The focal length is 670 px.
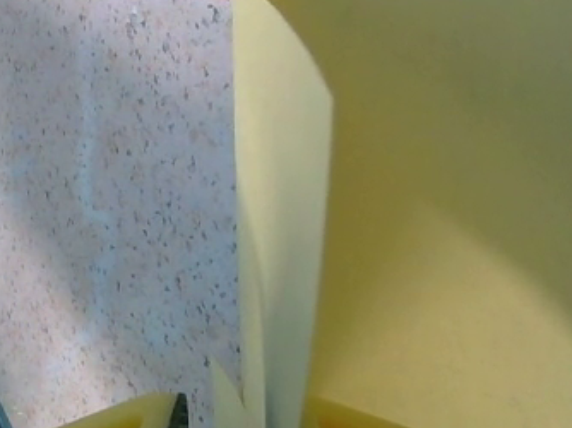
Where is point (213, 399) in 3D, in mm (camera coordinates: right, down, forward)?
(-22, 54, 197)

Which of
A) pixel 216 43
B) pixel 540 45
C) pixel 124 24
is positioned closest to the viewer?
pixel 540 45

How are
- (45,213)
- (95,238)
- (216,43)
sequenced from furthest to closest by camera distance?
(45,213) → (95,238) → (216,43)

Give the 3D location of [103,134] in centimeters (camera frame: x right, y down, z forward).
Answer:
(-6.4, -2.8, 23.0)

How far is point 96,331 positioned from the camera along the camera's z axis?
10.59 inches

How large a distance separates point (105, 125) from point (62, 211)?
0.217ft

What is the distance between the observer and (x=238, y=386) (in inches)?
7.20

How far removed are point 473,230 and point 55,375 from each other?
0.267 meters

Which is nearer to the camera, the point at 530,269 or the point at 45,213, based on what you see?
the point at 530,269

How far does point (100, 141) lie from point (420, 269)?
0.481 ft

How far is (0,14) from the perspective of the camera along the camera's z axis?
30.1 cm

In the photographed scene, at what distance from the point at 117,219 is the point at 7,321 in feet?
0.638

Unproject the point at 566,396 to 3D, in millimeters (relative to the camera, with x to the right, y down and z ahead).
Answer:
(42, 28, 108)

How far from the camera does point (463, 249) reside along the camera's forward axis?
116 mm

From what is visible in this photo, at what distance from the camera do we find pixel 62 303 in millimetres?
298

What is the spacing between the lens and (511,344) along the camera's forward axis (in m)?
0.113

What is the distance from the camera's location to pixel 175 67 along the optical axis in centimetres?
18.4

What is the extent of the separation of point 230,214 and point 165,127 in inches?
1.51

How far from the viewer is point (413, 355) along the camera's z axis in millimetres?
130

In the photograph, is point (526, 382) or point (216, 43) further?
point (216, 43)

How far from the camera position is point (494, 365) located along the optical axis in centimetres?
11.7

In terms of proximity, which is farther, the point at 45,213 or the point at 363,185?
the point at 45,213

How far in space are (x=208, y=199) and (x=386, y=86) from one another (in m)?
0.075
